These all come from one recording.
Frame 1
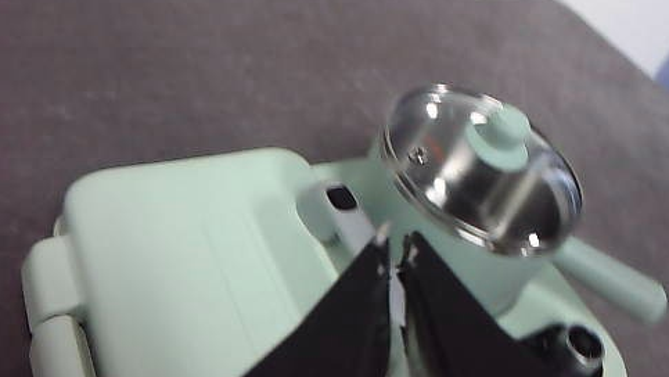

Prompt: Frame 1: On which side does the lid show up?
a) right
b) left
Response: a

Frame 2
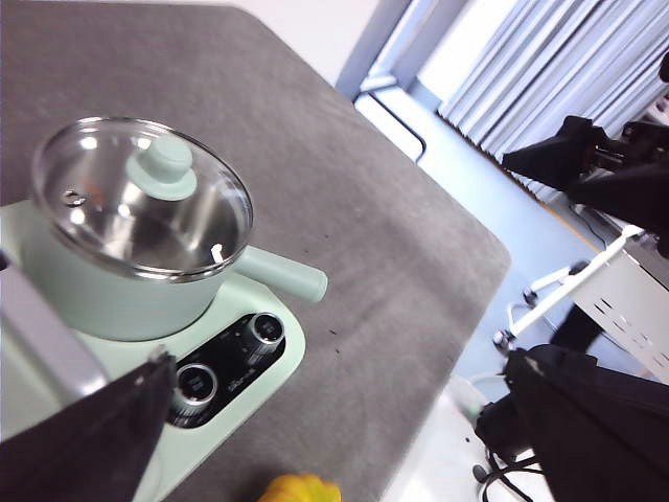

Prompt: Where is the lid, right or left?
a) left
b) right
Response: a

